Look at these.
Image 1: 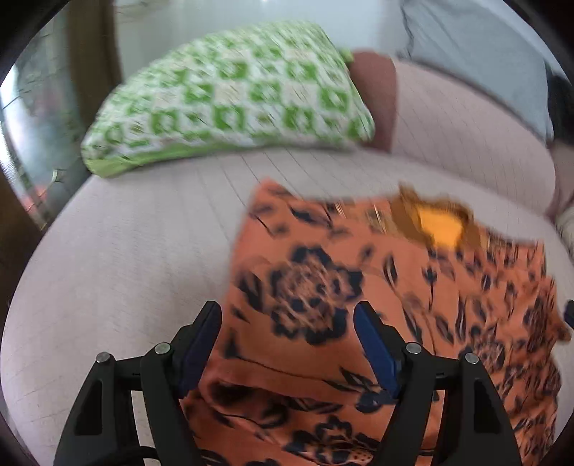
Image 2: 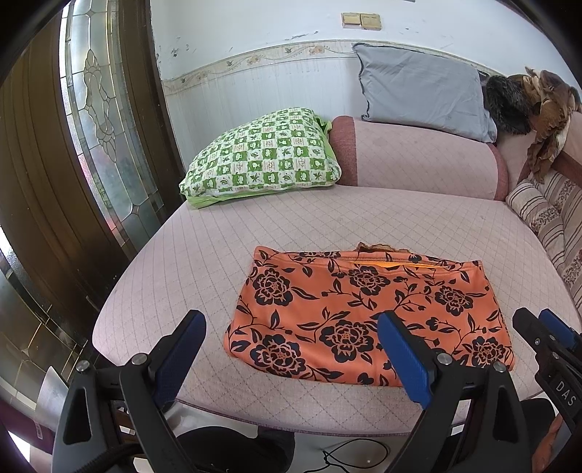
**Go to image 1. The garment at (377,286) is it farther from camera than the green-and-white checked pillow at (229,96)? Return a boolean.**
False

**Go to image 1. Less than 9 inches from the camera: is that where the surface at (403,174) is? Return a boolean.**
False

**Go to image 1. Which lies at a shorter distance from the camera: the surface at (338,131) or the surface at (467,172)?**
surface at (338,131)

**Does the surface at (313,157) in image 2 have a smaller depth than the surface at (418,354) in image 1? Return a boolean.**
False

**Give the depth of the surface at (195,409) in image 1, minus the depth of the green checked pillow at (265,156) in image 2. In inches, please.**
-20.6

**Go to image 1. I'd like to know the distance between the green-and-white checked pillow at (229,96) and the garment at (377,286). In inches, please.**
11.2

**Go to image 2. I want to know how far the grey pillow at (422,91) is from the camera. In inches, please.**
23.3

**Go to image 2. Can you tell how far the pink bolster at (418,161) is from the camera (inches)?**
25.5

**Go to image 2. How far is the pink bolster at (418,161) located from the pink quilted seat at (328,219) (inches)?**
17.0

